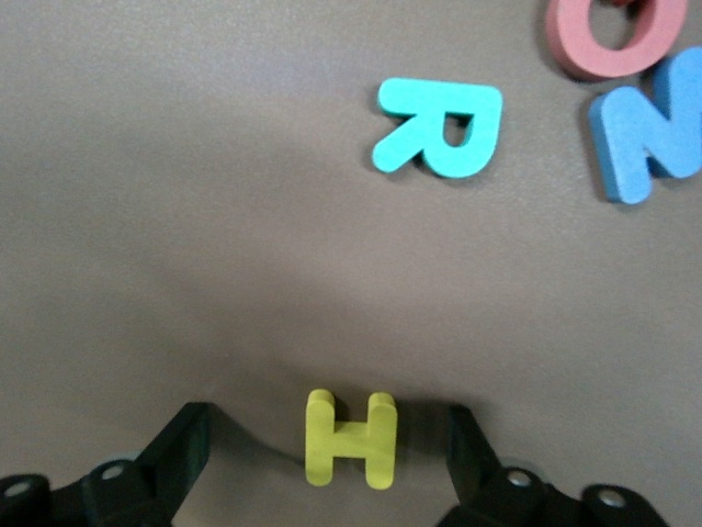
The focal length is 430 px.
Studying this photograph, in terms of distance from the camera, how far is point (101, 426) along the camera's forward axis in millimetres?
147

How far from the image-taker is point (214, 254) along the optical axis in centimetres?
13.3

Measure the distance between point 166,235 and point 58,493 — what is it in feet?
0.24

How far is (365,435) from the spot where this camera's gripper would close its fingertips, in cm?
3.2

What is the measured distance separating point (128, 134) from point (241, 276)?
54 mm

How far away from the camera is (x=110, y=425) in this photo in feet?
0.48

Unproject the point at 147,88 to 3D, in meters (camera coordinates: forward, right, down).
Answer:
(0.124, -0.061, -0.053)

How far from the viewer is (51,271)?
0.446ft

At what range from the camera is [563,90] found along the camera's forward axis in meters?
0.12

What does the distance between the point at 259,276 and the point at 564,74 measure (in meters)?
0.11

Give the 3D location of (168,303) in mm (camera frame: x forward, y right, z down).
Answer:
(137, -60, 11)

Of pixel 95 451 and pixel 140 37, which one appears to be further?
pixel 95 451

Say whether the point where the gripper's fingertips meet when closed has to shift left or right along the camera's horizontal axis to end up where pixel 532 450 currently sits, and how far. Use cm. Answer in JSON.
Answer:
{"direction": "right", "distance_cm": 7.1}

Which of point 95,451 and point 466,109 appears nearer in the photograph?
point 466,109

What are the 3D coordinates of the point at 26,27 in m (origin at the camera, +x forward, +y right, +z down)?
(0.121, -0.094, -0.069)

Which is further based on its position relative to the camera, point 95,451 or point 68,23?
point 95,451

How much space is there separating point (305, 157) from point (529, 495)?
4.18 inches

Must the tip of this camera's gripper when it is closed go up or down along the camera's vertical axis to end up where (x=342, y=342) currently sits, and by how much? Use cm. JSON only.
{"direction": "up", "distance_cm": 3.8}

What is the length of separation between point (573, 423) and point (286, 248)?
0.11m

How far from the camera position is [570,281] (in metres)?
0.13

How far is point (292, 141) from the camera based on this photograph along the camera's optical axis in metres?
0.12

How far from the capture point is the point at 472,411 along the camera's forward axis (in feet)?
0.46

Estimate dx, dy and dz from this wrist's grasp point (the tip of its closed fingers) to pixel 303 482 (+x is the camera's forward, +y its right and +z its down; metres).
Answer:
(-0.015, -0.008, 0.013)

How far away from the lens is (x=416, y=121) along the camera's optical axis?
11.7 centimetres

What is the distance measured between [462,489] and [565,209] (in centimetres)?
8.9
